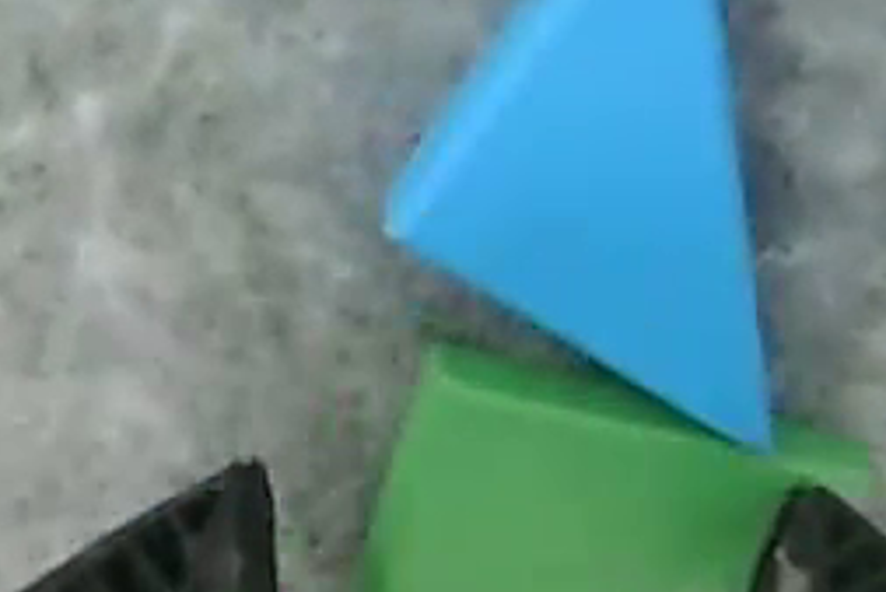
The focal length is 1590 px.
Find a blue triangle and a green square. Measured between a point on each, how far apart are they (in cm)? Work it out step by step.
Blue triangle: at (611, 131), depth ≈ 10.7 cm
Green square: at (562, 576), depth ≈ 12.6 cm
Difference in the image plane ≈ 3.4 cm
Depth difference = 12.6 − 10.7 = 1.9 cm
Distance = √(difference in the image plane² + depth difference²) = √(3.4² + 1.9²) = 3.9 cm
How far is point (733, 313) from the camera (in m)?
0.113
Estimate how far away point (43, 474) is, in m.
0.129
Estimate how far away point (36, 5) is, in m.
0.112
